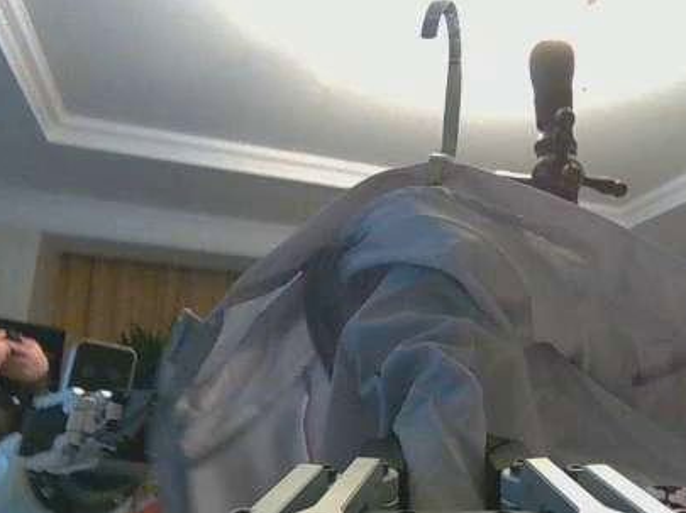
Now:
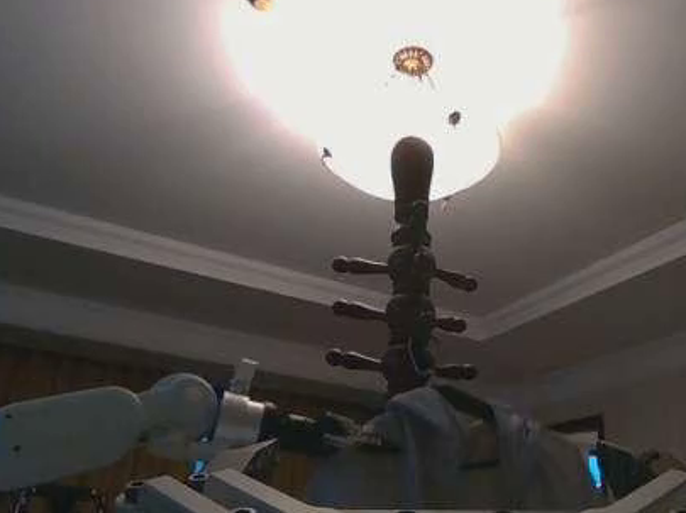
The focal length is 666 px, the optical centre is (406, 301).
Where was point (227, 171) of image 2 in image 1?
[353, 81]
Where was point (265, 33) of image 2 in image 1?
out of view
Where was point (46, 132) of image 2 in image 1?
[181, 62]
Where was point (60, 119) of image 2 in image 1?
[192, 47]
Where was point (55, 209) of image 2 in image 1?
[196, 135]
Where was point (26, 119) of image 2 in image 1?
[162, 52]
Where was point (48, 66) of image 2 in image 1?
out of view
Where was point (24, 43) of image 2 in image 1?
out of view
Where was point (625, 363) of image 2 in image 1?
out of view
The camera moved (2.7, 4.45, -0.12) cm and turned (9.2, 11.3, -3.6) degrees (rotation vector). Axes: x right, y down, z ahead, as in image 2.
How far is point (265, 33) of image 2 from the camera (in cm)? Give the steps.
In image 1: out of view, so can't triangulate
Depth ~ 215.8 cm
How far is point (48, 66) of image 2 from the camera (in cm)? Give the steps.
In image 1: out of view, so can't triangulate
Depth ~ 235.3 cm
